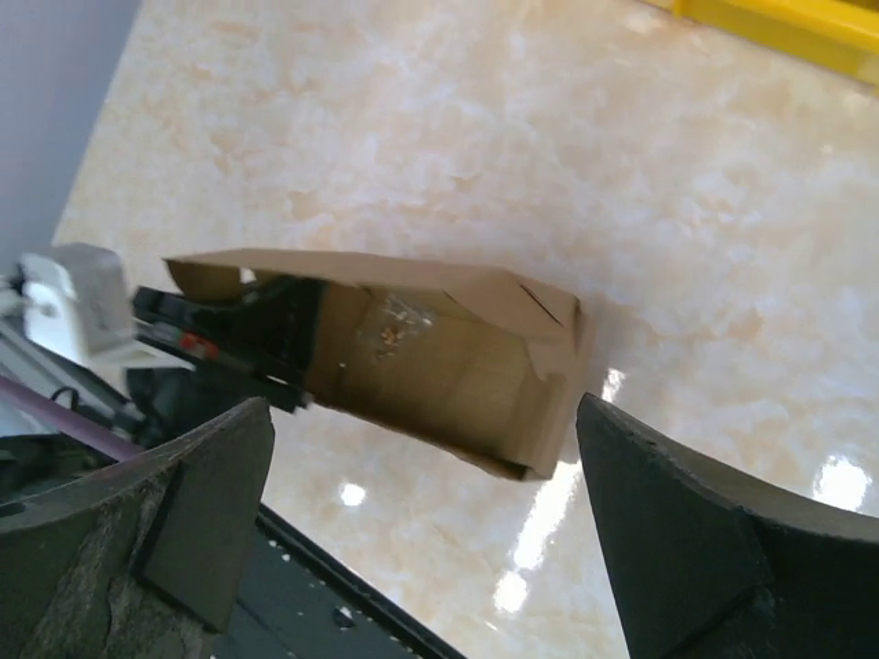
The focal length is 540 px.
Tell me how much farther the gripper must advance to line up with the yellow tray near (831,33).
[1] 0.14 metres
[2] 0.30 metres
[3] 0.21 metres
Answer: [3] 0.21 metres
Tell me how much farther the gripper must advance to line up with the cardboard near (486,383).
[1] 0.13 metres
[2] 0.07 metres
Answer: [1] 0.13 metres
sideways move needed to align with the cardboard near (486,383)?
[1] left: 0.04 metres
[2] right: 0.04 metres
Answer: [2] right: 0.04 metres
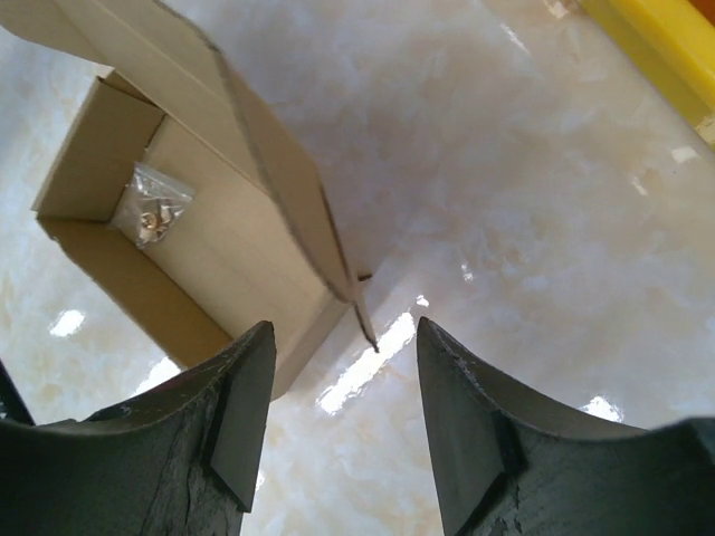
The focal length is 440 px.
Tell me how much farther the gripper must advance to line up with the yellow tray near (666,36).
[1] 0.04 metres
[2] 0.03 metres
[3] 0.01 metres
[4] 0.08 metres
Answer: [4] 0.08 metres
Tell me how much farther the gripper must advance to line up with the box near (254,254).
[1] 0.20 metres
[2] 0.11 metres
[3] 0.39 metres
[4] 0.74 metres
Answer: [2] 0.11 metres
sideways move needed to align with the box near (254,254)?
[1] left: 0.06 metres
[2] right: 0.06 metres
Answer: [1] left: 0.06 metres
